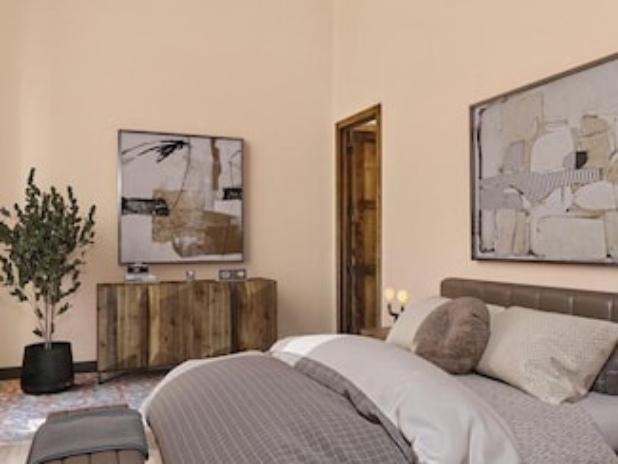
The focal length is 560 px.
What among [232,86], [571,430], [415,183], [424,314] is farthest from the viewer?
[232,86]

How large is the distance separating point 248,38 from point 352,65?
1.07 meters

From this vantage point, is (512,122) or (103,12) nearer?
(512,122)

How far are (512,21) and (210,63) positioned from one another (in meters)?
2.91

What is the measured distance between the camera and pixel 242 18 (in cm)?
555

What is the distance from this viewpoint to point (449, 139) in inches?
165

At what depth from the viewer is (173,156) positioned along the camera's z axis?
5181mm

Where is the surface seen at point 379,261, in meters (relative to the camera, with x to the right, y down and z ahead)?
(0.64, 0.27, 5.12)

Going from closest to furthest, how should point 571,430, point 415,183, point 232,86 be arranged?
point 571,430 < point 415,183 < point 232,86

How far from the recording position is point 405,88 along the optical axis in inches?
187

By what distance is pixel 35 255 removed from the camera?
14.0 ft

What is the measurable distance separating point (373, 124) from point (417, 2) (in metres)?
1.28

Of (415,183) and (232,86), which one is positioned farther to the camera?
(232,86)

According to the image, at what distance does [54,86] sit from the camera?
486 cm

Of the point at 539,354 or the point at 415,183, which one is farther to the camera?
the point at 415,183

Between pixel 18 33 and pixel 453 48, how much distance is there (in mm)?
3625

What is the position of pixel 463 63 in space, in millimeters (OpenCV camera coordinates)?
(1112, -1217, 4057)

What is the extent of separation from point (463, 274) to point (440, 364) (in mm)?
1326

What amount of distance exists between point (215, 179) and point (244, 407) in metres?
3.44

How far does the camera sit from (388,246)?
4.98 metres

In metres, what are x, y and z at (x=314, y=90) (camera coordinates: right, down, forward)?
(0.06, -1.48, 5.85)

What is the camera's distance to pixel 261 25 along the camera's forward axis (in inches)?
221

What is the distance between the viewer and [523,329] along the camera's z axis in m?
2.76
